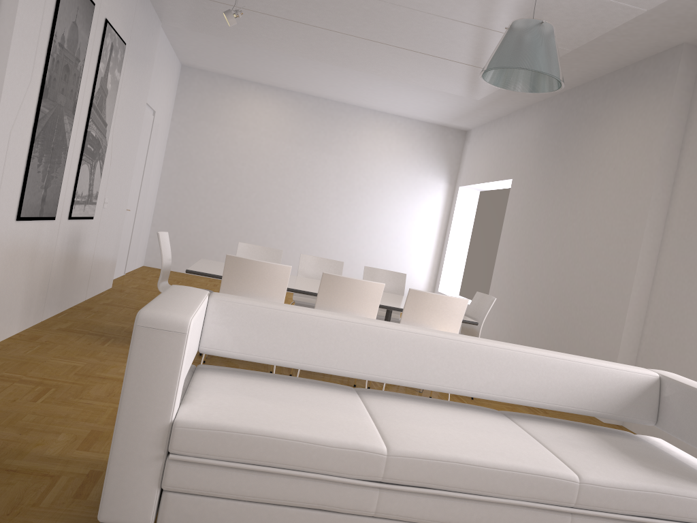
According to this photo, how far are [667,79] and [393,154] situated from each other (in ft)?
19.0

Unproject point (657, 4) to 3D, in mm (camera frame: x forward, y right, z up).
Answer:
(4421, 2266, 1790)

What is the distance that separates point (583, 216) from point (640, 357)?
5.61 ft

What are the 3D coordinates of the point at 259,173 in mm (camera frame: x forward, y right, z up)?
(10602, -1561, 1315)

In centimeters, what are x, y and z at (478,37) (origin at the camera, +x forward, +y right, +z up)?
(578, 125, 203)

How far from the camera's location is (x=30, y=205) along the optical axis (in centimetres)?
431

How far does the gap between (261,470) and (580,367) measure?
168 cm

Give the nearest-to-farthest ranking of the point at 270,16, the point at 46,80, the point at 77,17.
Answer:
the point at 46,80, the point at 77,17, the point at 270,16

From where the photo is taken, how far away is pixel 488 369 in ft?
9.35

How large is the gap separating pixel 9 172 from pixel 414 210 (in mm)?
7917

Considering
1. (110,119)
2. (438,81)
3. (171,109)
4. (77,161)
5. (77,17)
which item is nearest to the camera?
(77,17)

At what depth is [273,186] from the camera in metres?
10.7

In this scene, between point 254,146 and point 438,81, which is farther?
point 254,146

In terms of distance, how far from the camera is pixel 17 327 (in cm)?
457

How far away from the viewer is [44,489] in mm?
2403

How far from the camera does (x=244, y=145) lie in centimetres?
1054

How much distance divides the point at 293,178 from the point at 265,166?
0.53 metres

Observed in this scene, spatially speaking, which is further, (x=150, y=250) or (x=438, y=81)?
(x=150, y=250)

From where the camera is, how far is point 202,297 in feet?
8.41

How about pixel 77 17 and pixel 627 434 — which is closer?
pixel 627 434

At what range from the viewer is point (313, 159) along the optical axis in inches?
422

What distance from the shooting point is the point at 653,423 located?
2.97 m

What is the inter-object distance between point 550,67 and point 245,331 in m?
2.06
